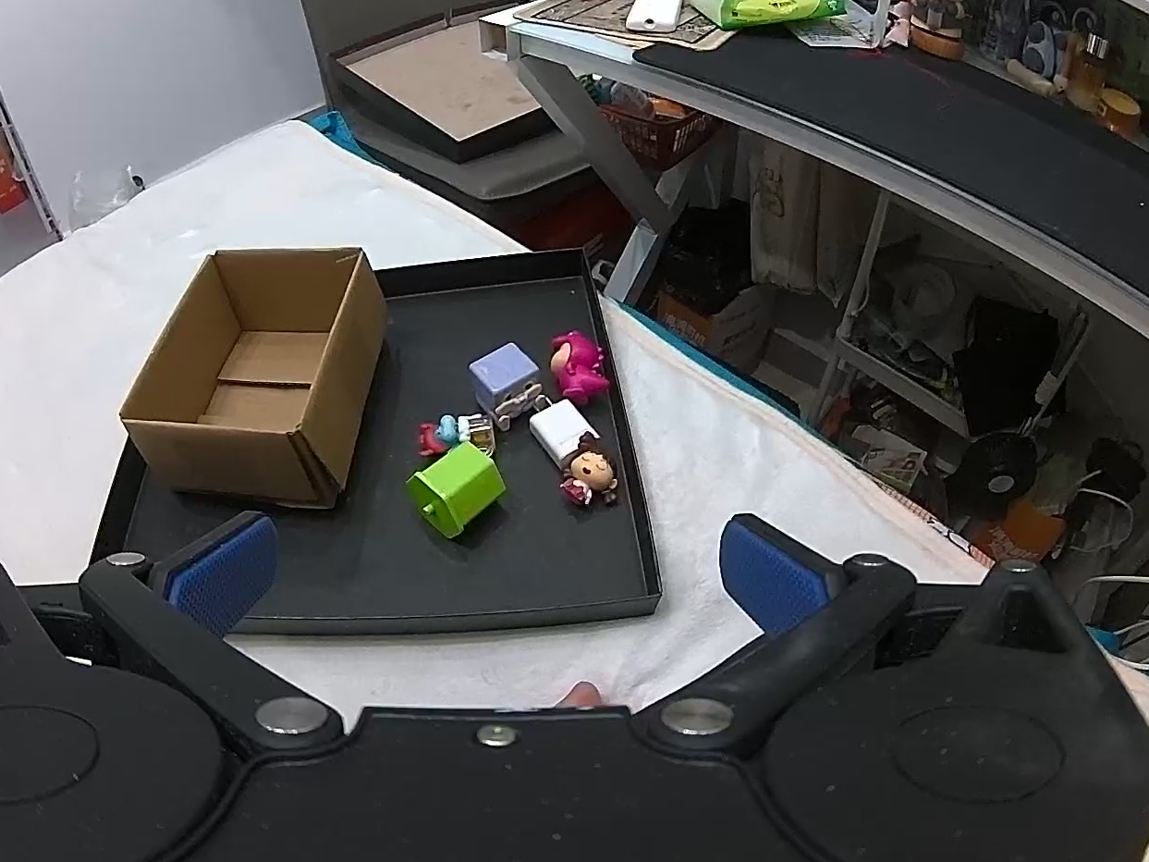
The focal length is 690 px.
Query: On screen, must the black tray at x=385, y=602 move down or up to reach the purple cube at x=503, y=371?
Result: up
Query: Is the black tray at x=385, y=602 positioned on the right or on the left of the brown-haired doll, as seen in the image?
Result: left
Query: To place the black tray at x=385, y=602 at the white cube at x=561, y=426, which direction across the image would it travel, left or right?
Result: right
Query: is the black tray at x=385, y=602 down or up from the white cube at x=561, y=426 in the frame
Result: down
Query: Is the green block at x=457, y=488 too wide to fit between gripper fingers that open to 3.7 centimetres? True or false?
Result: true
